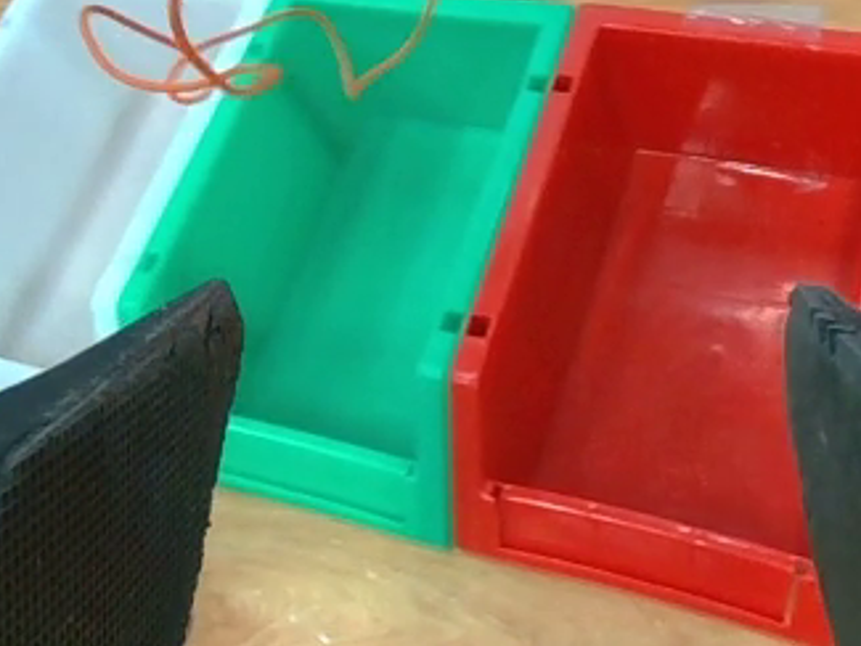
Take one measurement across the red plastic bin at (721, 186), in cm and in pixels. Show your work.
Real size: about 17.9 cm
Edge pixels: (626, 585), (743, 26)
Apparent size = sqrt((743 - 626)^2 + (585 - 26)^2) = 571 px
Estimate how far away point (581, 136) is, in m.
0.387
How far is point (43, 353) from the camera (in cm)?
46.6
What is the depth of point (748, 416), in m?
0.385
